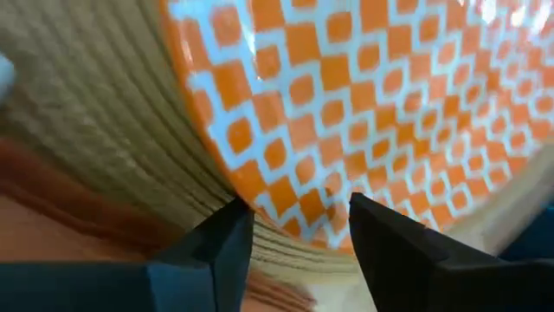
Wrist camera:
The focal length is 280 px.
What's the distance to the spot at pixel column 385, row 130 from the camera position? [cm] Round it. 12 centimetres
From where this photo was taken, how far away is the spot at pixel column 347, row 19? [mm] 89 millimetres
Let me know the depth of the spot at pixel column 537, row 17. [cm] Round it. 13 centimetres
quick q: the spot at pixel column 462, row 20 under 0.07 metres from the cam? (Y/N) N
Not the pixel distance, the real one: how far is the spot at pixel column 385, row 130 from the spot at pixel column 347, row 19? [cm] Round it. 5 centimetres
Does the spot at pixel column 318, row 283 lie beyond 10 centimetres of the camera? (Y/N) Y
